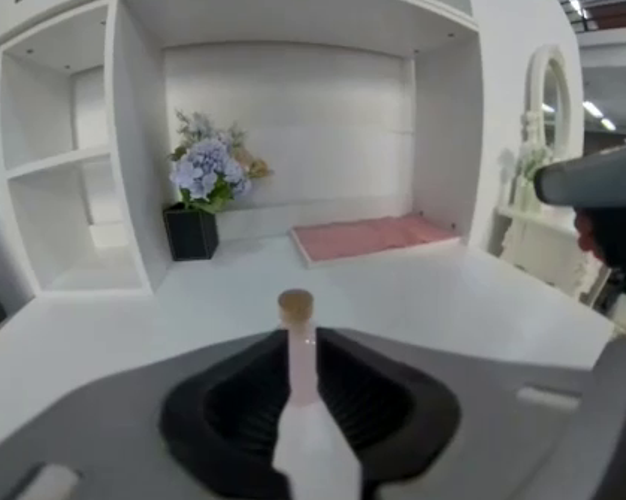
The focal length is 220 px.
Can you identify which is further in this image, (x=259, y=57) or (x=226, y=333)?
(x=259, y=57)

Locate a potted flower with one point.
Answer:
(197, 208)

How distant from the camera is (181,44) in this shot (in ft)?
1.259

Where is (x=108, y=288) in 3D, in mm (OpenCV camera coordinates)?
(-433, 98, 376)

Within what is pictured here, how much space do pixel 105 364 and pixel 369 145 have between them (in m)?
0.831

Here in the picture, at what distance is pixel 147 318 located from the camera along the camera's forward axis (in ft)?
1.123

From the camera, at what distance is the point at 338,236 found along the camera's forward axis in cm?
64.1

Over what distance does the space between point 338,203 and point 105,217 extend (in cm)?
72.5

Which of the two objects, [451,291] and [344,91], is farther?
[344,91]

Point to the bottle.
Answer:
[296, 312]

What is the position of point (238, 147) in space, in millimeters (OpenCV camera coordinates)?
(-202, -280, 553)

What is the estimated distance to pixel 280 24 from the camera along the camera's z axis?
380 millimetres

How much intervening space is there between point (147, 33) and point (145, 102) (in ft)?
0.572

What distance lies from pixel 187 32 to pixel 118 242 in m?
0.618

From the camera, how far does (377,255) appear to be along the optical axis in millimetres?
561

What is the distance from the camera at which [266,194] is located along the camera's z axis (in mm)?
640

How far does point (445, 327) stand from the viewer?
1.163ft

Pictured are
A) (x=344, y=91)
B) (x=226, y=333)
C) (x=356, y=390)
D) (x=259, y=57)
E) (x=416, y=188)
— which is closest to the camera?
(x=356, y=390)

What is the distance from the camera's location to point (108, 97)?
0.760ft
